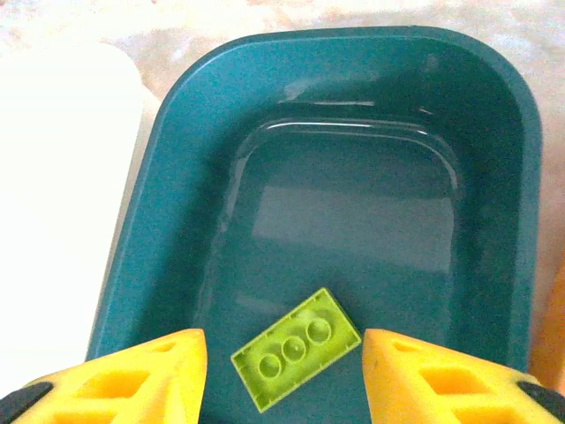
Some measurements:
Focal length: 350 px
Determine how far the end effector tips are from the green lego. approximately 3.5 in
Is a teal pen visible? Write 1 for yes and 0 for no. 0
